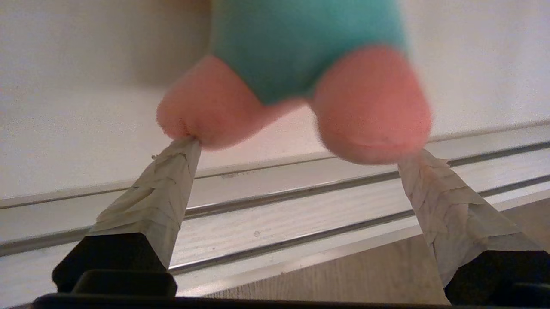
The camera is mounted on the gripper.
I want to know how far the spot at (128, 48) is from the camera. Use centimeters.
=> ~17.8 centimeters.
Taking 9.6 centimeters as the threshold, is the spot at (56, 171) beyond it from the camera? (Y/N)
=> Y.
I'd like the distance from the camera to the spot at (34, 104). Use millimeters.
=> ~167 millimeters.
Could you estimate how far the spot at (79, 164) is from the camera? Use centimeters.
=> ~18.4 centimeters.
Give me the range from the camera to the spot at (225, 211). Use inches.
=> ~8.7 inches.
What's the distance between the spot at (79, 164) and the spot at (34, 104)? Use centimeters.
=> ~4.3 centimeters.
